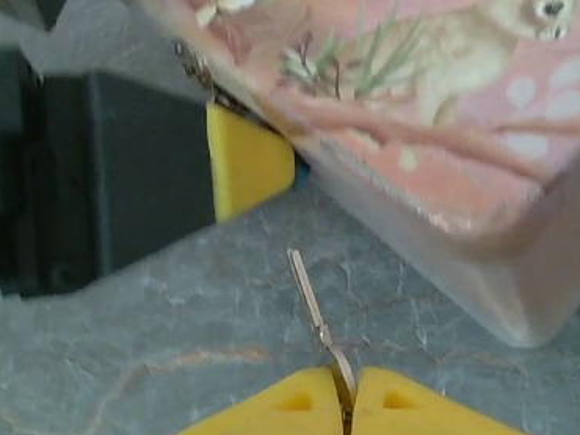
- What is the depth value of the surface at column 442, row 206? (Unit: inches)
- about 5.4in
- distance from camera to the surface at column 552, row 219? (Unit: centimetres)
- about 13.9cm
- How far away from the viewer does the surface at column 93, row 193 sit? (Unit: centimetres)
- about 17.8cm
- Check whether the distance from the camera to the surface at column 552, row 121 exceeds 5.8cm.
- yes
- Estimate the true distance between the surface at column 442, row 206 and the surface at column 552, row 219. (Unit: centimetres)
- about 2.7cm
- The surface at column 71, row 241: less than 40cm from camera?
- yes
